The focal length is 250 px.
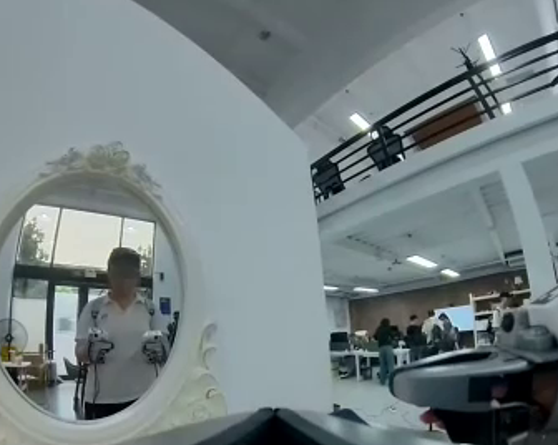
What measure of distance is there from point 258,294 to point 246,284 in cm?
5.1

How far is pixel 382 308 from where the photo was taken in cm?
542.4

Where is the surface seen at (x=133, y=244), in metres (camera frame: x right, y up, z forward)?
(-0.356, -0.043, 0.563)

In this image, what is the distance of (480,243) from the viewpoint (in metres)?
3.988

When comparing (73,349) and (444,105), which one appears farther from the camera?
(444,105)

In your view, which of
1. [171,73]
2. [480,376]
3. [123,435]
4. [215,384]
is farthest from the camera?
[171,73]

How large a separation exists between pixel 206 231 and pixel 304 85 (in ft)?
14.793

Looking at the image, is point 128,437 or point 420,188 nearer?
point 128,437

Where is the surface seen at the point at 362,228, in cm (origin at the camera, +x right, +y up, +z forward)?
(115.3, -5.6, 341.1)

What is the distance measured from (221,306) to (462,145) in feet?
8.691

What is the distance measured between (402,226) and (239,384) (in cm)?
349.9

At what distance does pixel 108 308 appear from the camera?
47.6 cm

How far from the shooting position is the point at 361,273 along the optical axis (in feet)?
16.548

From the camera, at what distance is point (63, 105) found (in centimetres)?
52.8

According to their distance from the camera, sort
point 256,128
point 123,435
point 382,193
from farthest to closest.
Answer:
1. point 382,193
2. point 256,128
3. point 123,435

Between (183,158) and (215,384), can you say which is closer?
(215,384)

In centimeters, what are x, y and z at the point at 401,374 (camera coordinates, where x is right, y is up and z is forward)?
(10.5, -12.2, 17.2)

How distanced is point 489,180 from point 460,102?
3.566ft

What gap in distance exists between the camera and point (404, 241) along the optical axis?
4.061m

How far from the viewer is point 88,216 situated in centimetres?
51.6

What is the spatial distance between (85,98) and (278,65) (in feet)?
14.191

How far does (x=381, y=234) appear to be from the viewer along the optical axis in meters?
3.792

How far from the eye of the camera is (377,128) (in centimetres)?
322.3
